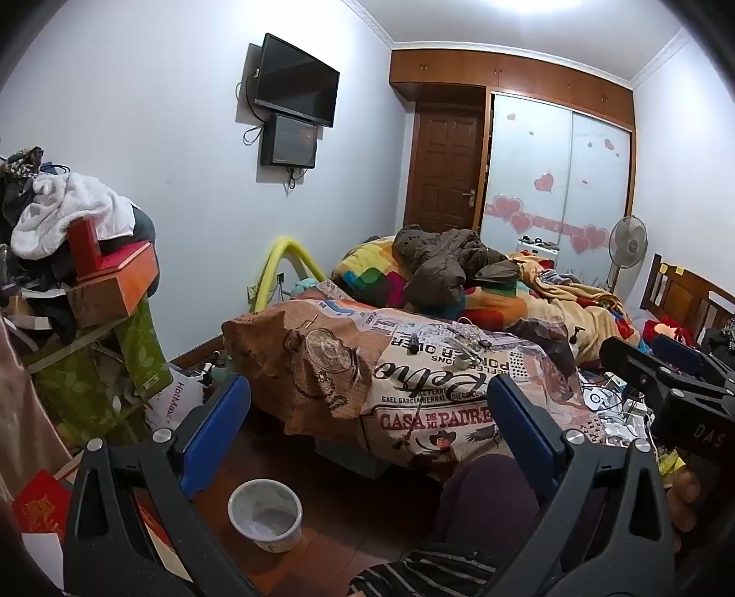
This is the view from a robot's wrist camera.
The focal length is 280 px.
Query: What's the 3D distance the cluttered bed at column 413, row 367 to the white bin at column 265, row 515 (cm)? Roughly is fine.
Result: 62
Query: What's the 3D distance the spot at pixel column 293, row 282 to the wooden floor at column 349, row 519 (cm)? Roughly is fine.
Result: 149
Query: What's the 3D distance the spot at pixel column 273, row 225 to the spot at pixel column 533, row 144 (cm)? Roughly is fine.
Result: 227
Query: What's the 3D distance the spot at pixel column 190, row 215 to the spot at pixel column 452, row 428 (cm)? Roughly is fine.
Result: 125
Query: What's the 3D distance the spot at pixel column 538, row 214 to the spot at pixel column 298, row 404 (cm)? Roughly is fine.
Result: 247
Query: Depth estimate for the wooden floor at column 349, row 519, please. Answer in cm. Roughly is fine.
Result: 64
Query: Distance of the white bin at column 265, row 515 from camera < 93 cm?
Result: Yep.
